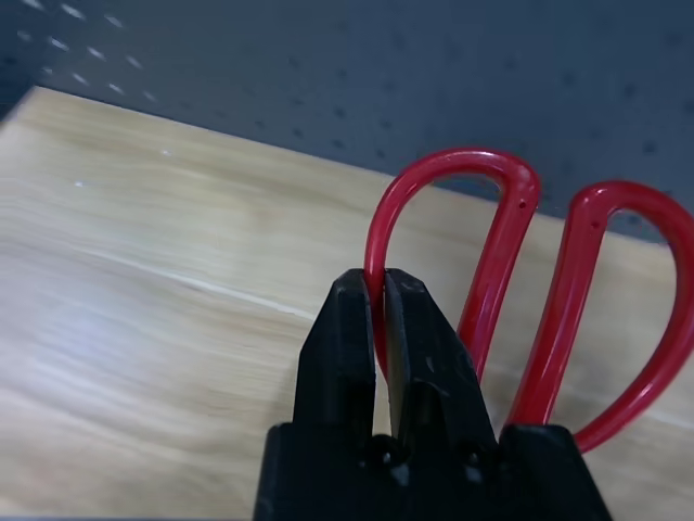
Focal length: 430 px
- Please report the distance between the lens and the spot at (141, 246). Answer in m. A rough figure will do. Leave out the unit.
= 0.23
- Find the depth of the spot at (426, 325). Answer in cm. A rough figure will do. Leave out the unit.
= 9
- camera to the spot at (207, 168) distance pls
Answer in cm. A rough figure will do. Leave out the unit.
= 26
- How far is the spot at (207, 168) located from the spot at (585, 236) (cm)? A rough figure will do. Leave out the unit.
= 22
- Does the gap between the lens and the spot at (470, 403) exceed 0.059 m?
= Yes.
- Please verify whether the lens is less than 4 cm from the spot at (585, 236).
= No.
